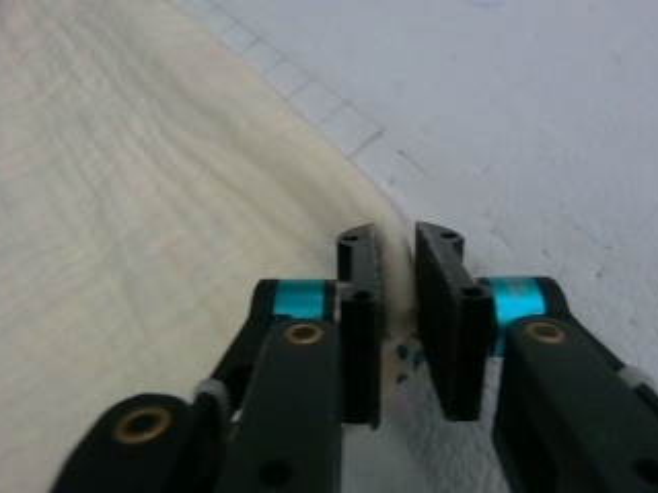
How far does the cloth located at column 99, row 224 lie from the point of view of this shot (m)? 0.159 m
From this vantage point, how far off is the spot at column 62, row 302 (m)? 0.147 m
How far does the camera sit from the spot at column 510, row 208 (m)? 0.120 m
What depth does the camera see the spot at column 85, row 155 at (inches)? 7.1 in
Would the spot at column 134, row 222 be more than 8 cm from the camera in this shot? yes
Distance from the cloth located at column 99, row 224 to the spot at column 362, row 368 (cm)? 12.3 cm
